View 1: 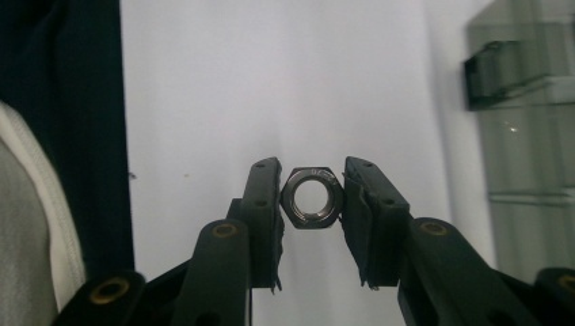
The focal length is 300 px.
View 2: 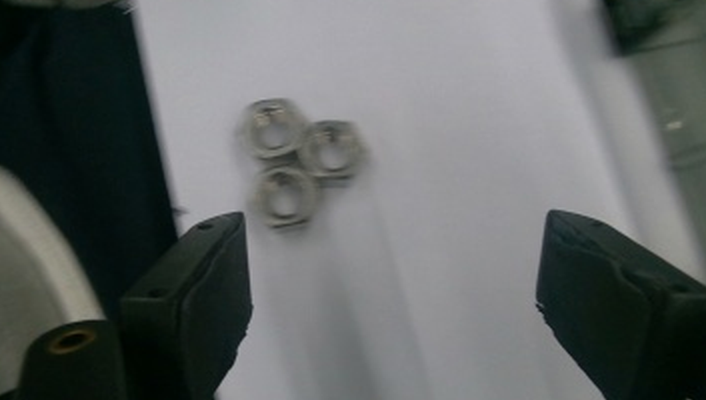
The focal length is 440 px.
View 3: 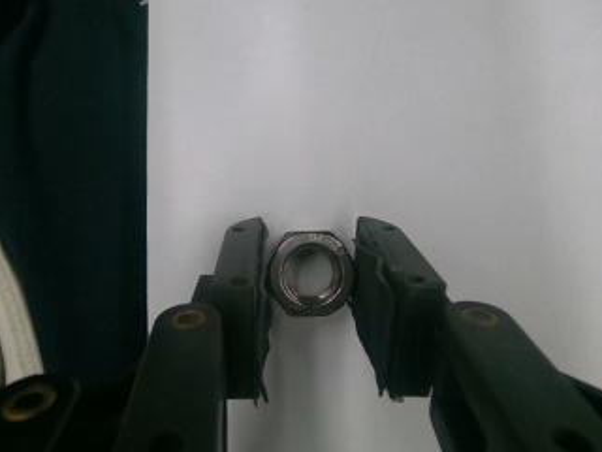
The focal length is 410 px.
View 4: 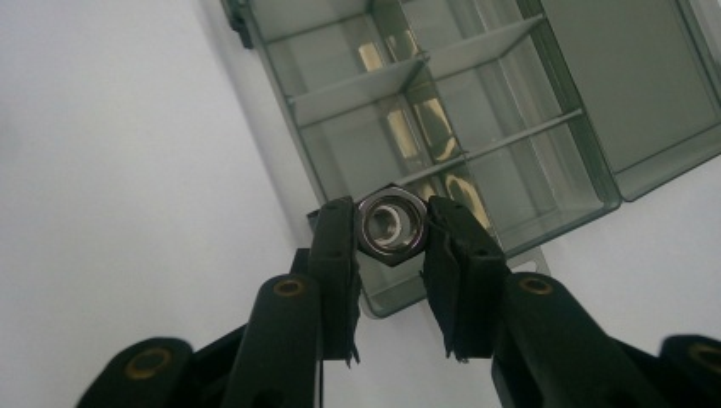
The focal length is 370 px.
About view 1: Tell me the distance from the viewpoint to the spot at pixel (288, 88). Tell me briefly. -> 5.9 inches.
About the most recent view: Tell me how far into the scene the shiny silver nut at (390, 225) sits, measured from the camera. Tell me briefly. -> 3.8 inches.
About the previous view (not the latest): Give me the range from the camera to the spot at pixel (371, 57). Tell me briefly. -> Estimated at 4.5 inches.
